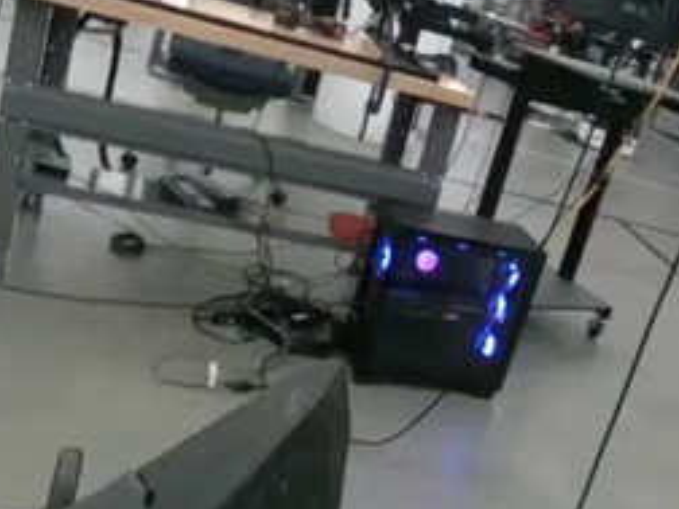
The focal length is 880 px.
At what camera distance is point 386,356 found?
265.3cm

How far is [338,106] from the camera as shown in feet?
11.28

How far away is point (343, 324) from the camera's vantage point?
272.6cm

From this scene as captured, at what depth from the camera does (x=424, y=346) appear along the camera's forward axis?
2.65 m

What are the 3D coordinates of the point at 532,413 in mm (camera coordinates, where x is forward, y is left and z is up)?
(2622, -591, -487)

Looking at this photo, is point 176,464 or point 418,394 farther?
point 418,394

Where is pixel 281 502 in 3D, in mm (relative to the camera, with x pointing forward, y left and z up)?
(85, 5, -23)

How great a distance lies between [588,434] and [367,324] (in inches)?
29.31

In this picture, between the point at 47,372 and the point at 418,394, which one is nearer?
the point at 47,372

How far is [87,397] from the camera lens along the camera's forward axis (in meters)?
2.21

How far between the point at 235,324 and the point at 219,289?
0.24m

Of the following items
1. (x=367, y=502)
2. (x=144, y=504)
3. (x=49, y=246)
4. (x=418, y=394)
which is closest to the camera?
(x=144, y=504)

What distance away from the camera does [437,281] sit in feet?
8.50

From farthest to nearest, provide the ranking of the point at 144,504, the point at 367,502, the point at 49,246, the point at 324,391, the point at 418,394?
the point at 49,246, the point at 418,394, the point at 367,502, the point at 324,391, the point at 144,504

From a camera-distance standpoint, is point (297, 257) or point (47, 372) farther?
point (297, 257)

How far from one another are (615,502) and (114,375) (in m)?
1.33

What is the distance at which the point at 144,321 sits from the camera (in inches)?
103.05

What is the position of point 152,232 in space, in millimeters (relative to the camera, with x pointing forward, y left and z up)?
(3262, 646, 78)

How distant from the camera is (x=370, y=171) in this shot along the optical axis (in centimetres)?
265.5

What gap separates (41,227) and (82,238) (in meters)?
0.13

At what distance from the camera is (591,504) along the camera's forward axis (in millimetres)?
2208

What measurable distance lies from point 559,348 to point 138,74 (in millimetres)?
1886

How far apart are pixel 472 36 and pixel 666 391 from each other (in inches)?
55.60
